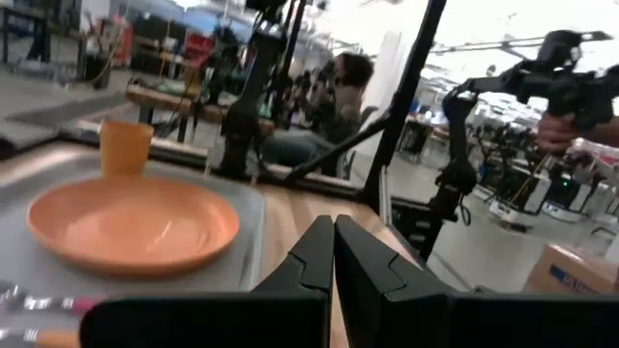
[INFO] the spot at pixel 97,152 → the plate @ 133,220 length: 12.0 inches
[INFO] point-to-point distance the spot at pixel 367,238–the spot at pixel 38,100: 185.9 inches
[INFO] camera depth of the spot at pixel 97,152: 25.5 inches
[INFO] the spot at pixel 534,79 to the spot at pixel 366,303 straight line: 31.7 inches
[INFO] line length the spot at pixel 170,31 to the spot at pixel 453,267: 193.7 inches
